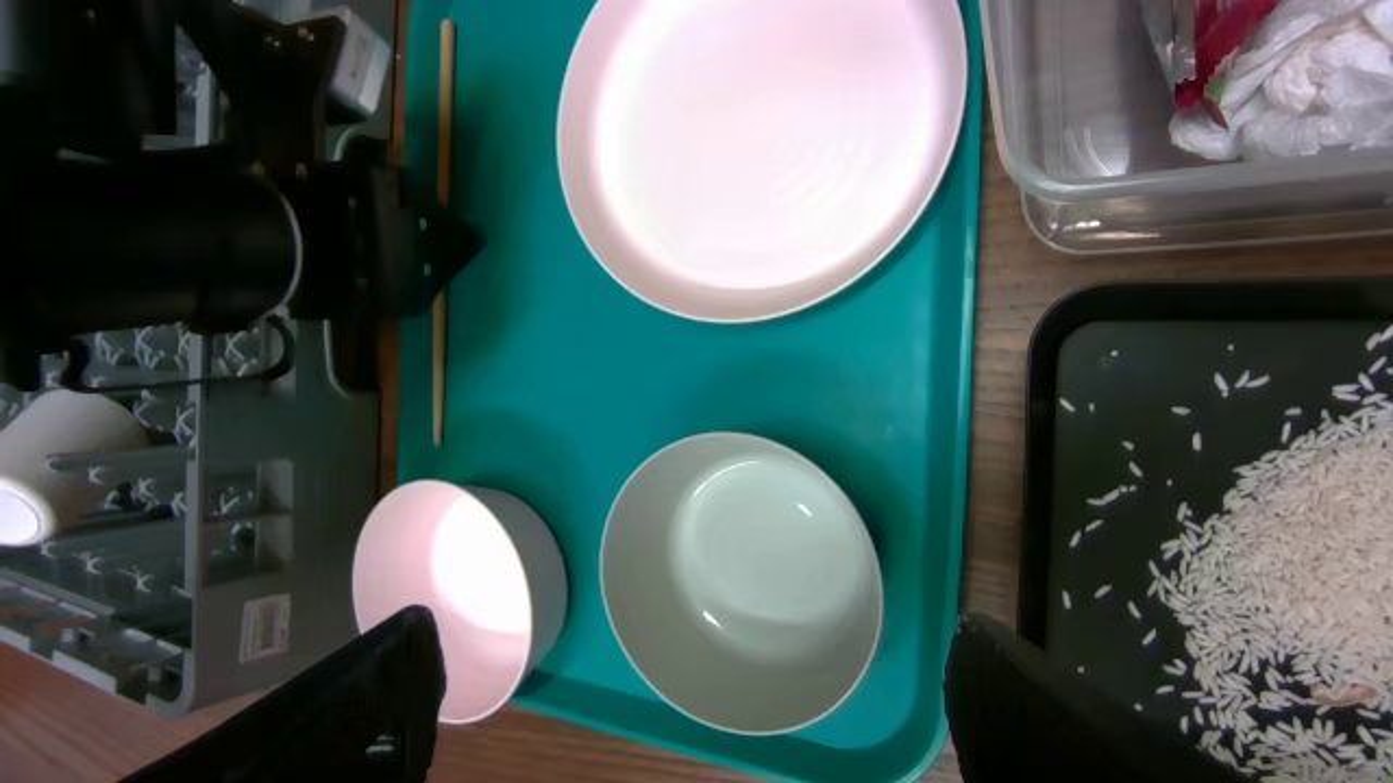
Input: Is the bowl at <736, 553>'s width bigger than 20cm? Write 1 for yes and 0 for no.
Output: 0
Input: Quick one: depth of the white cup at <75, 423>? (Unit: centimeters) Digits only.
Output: 45.7
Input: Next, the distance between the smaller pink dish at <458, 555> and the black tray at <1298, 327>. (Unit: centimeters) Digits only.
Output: 38.2
